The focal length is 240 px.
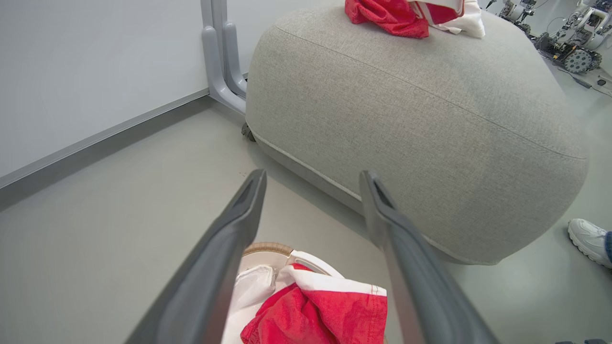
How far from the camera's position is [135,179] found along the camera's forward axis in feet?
1.622

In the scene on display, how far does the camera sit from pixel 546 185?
10.95 inches

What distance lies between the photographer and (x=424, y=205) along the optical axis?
358mm

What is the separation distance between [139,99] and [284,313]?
52.6 centimetres

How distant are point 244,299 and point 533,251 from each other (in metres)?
0.692

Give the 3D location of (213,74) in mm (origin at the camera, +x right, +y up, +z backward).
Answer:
(-251, 242, -627)

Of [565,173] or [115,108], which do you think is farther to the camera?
[115,108]

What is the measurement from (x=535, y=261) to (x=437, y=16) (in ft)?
2.011

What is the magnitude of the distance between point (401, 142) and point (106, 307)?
506mm

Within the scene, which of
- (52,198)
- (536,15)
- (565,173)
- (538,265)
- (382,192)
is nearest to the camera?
(382,192)

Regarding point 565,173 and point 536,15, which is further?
point 536,15

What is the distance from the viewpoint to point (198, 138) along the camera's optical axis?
24.02 inches

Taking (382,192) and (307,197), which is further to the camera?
(307,197)

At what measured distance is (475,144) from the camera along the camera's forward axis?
29.3 centimetres

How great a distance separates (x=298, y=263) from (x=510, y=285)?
506 mm

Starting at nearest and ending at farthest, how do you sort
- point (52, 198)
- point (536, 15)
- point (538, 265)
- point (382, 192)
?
point (382, 192), point (52, 198), point (538, 265), point (536, 15)

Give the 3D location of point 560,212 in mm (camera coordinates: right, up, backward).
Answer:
(337, -66, -296)

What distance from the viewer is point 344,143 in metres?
0.377

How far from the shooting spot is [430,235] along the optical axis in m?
0.384

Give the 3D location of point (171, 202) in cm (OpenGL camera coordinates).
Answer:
(-27.8, -8.1, -47.6)

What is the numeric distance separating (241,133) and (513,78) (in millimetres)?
582

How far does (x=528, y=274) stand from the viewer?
51.2 cm

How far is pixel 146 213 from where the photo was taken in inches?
17.68
